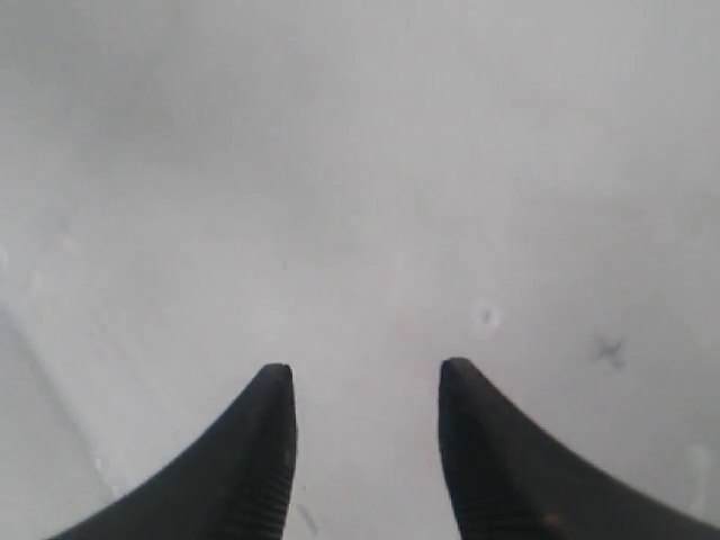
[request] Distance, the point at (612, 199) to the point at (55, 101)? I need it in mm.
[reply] My estimate is 188 millimetres.
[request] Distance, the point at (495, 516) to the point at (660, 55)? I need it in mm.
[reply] My estimate is 116 millimetres.
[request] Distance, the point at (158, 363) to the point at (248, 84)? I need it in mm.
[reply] My estimate is 101 millimetres.
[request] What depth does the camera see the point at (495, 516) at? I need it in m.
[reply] 0.080 metres.
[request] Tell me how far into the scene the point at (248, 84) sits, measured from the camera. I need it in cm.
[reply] The camera is 17.5 centimetres from the point at (248, 84).
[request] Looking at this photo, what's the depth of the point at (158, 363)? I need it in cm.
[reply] 19.7 centimetres.
